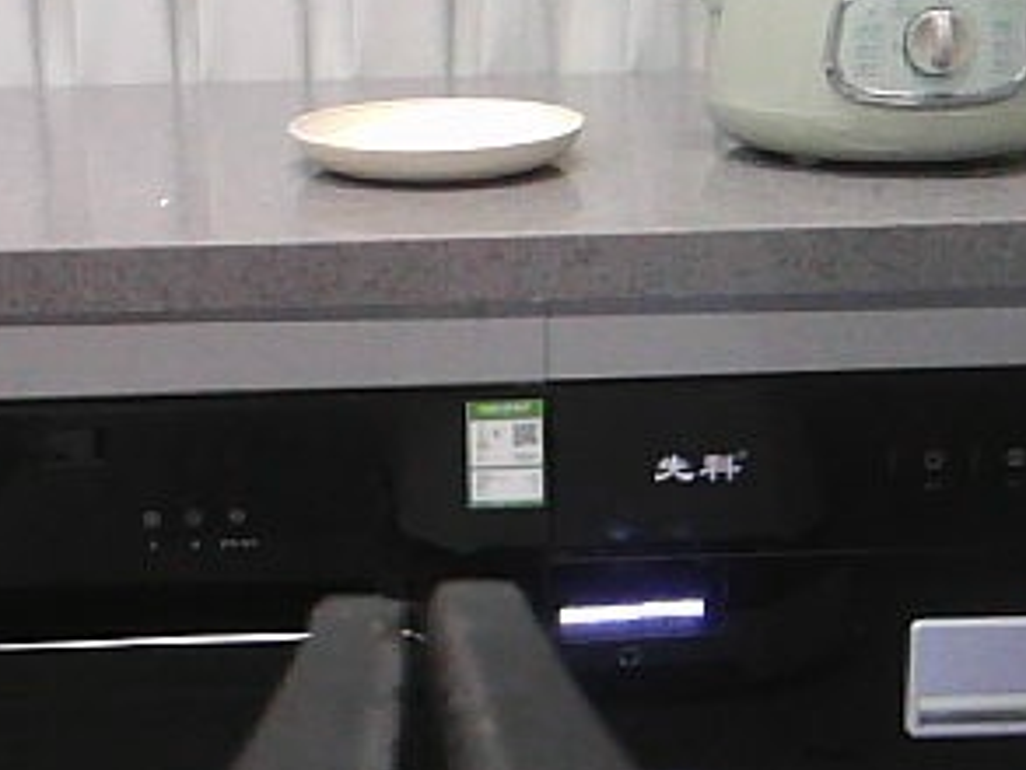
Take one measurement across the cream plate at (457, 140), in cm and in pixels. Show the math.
Physical span ≈ 17.3 cm
Edge pixels: (295, 140), (572, 140)
Apparent span = 572 − 295 = 277 px
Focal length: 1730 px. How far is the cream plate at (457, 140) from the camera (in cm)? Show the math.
Distance = focal length × physical span ÷ apparent span = 1730 × 17.3 ÷ 277 = 108.0 cm
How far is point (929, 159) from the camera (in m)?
1.056
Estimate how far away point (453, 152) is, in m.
1.048
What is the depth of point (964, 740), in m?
1.035
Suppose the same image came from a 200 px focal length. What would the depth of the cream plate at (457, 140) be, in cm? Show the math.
Distance = focal length × physical span ÷ apparent span = 200 × 17.3 ÷ 277 = 12.5 cm
